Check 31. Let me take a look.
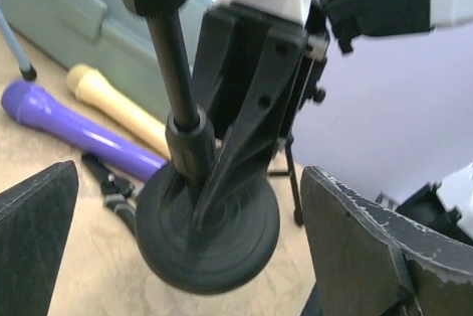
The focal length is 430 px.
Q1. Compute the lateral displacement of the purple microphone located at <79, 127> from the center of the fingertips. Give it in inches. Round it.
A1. left: 6in

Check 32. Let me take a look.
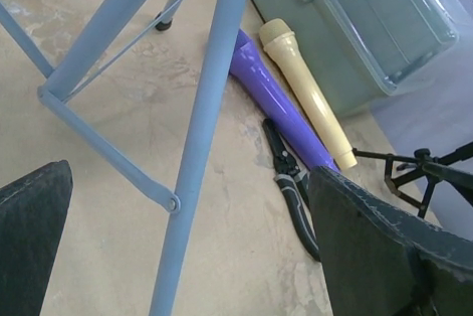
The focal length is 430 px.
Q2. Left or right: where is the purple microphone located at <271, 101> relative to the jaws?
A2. right

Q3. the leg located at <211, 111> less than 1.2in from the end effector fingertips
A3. no

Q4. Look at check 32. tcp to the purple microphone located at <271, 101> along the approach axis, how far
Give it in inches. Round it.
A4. 11in

